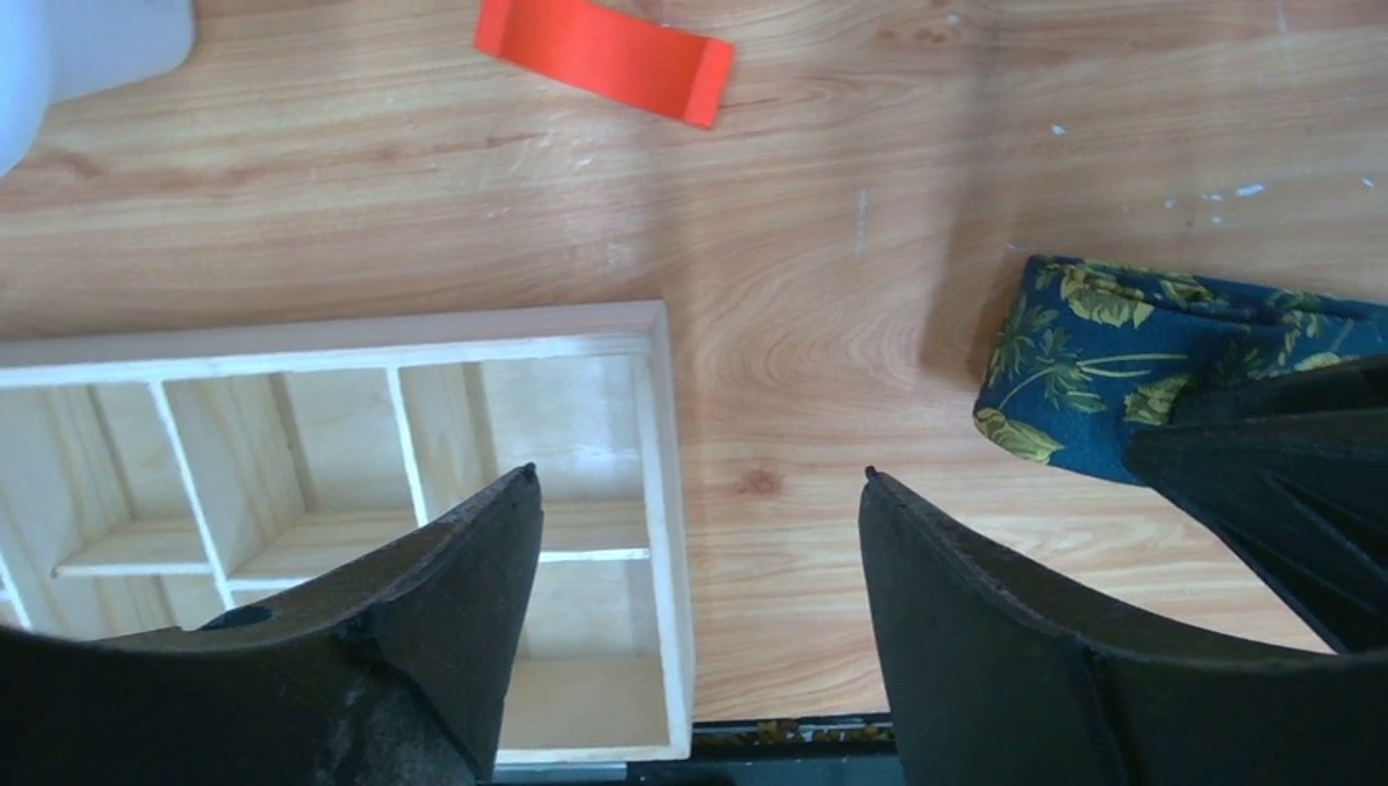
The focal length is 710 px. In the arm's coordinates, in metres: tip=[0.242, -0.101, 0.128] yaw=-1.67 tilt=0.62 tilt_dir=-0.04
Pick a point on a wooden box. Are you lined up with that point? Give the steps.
Wooden box: pixel (328, 490)
Spot straight below the gripper: (713, 359)
Offset right in the picture ≈ -0.154 m
Offset up in the picture ≈ -0.058 m
Picture right, in the arm's axes = (cos(yaw), sin(yaw)) = (cos(-1.67), sin(-1.67)) = (-0.099, -0.995)
Picture up, in the arm's axes = (-sin(yaw), cos(yaw)) = (0.995, -0.099)
Move = offset right × picture right + offset up × picture up = -0.154 × (-0.099, -0.995) + (-0.058) × (0.995, -0.099) = (-0.042, 0.159) m
New position = tip + move = (0.242, -0.101) + (-0.042, 0.159) = (0.200, 0.058) m
Length of the move = √((-0.042)² + 0.159²) = 0.164 m
Lined up (within 0.02 m)? 0.164 ≥ 0.02, so no
